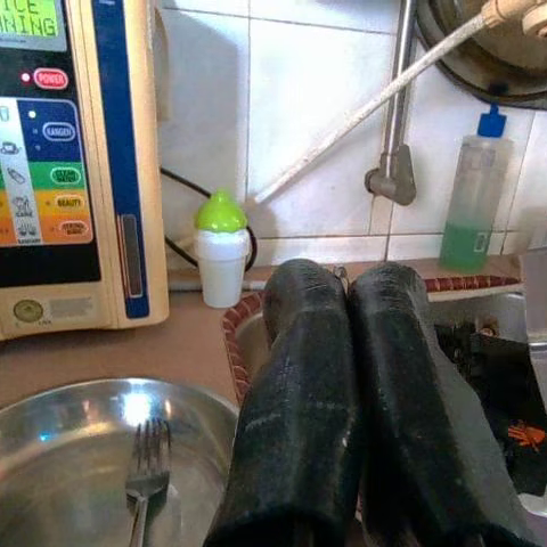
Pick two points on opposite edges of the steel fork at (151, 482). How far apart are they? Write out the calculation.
Real size ~ 2.4 cm
Opposite edges: (127, 482), (169, 482)
Size in pixels = 169 - 127 = 42 px
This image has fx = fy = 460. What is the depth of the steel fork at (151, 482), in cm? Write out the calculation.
Distance = focal length * real size / size in pixels = 460 * 2.4 / 42 = 26.3 cm
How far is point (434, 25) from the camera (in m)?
0.482
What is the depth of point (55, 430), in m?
0.264
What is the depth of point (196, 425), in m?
0.280
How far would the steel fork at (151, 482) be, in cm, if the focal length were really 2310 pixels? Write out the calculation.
Distance = focal length * real size / size in pixels = 2310 * 2.4 / 42 = 132.0 cm
